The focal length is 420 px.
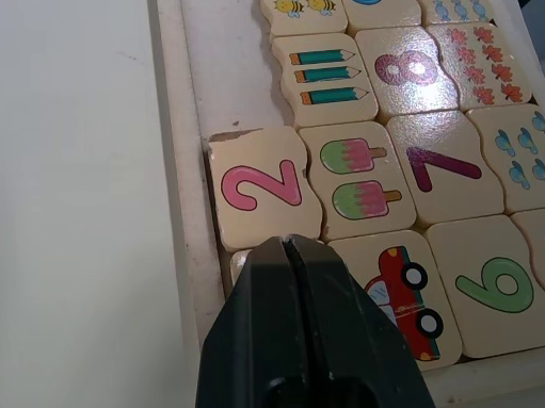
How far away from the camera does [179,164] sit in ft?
0.397

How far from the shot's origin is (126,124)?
0.126 m

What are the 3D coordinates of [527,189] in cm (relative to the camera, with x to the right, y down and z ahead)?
(7.6, -0.4, 12.9)

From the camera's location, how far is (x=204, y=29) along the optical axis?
0.140 meters

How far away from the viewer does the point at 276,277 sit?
78 mm

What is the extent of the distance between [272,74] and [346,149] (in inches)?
1.35

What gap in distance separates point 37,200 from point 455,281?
11.6cm

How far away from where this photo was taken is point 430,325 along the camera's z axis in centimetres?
10.8

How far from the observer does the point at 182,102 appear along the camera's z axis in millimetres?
129

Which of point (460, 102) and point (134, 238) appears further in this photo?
point (460, 102)

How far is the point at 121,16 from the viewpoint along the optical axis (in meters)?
0.142

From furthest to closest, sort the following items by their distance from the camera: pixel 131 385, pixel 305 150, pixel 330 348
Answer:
1. pixel 305 150
2. pixel 131 385
3. pixel 330 348

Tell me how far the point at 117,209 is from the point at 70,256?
17 millimetres

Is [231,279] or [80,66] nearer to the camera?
[231,279]

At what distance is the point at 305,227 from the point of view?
0.114 m

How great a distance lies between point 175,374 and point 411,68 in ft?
0.385

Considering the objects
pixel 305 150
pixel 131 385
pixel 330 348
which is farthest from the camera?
pixel 305 150

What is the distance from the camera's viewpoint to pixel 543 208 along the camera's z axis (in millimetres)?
127

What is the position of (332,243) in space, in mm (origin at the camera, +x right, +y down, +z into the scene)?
(16, 10, 113)

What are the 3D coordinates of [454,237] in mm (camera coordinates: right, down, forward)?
(50, 9, 119)

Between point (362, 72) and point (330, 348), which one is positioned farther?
point (362, 72)

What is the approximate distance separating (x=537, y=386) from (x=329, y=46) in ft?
0.375

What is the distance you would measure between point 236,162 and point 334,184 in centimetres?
2.8
